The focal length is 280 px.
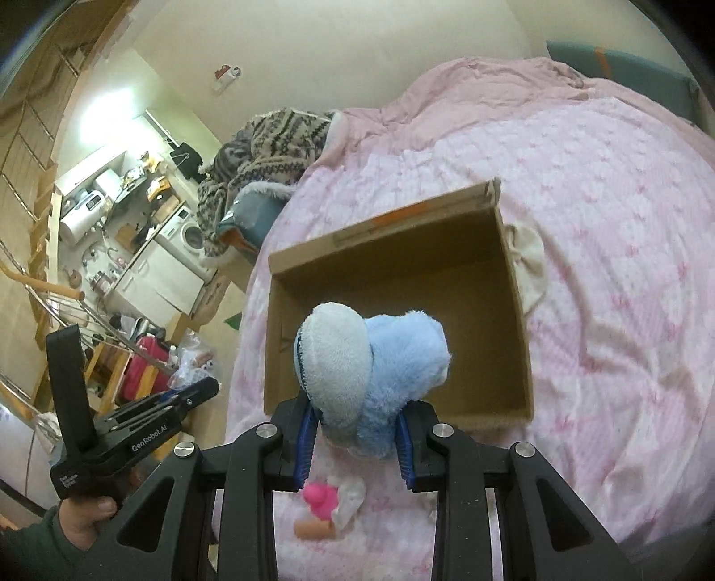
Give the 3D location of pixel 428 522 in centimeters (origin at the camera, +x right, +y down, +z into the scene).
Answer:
(7.2, 21.0, 20.4)

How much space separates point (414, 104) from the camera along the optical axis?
1.060 metres

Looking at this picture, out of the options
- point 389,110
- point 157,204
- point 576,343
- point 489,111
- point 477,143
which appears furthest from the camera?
point 157,204

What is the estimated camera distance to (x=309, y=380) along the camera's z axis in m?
0.092

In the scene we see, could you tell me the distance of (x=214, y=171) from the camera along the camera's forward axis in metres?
0.920

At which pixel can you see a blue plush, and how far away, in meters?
[393,357], 0.096 meters

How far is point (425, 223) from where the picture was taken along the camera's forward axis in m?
0.241

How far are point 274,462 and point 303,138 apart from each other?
105.1 centimetres

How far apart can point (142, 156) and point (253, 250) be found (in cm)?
300.3

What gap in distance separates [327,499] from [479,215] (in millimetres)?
333

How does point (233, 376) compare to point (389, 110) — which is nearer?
point (233, 376)

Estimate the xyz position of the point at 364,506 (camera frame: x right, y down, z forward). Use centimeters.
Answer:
(1.0, 22.1, 25.3)

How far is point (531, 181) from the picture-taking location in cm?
39.7

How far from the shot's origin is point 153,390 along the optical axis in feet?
4.205

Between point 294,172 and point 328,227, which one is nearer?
point 328,227

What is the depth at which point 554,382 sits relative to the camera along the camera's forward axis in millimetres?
224

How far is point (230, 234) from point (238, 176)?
0.775 feet

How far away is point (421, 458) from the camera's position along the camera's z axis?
71 millimetres
